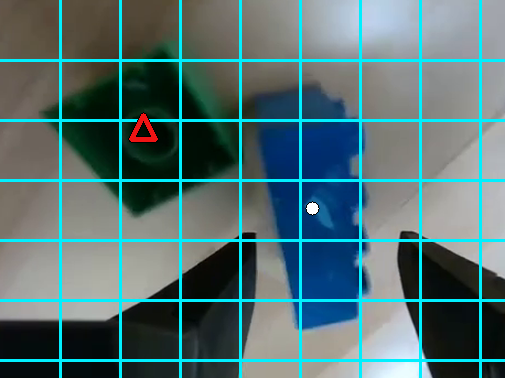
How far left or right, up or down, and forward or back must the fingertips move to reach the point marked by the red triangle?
left 4.5 cm, up 4.0 cm and back 1.5 cm

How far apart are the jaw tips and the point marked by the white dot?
approx. 3.4 cm

